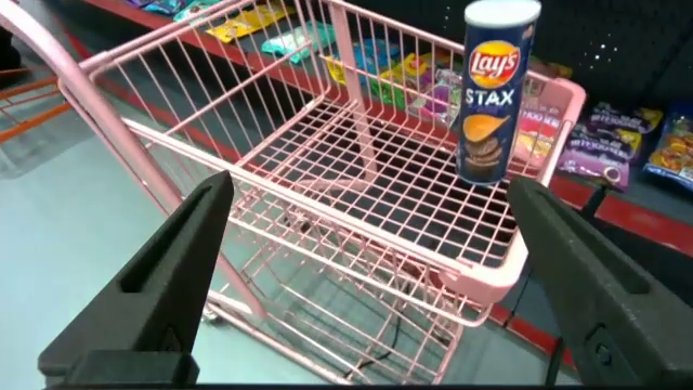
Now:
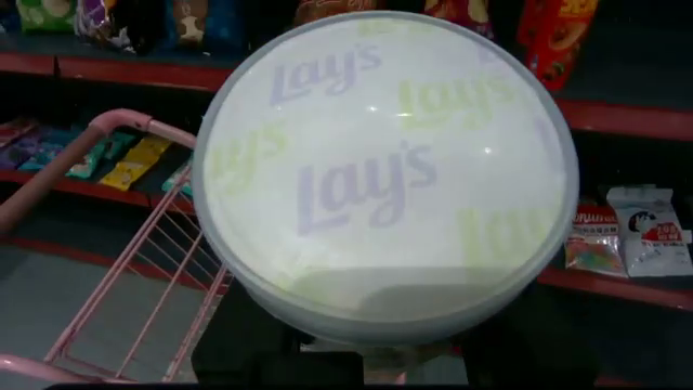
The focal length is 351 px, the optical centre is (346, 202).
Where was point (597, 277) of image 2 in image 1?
out of view
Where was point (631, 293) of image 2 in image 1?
out of view
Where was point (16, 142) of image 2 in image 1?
out of view
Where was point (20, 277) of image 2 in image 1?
hidden
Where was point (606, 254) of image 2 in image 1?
out of view
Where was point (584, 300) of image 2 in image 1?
out of view
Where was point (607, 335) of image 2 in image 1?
out of view
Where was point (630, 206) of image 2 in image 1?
out of view
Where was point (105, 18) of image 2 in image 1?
out of view
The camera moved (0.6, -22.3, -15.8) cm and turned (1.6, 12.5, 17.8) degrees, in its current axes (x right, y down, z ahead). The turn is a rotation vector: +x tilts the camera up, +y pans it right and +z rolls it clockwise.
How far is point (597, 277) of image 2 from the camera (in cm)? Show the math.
Same point in image 1: out of view, so can't triangulate
Depth ≈ 76.4 cm
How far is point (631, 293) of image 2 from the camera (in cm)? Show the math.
Same point in image 1: out of view, so can't triangulate
Depth ≈ 75.9 cm
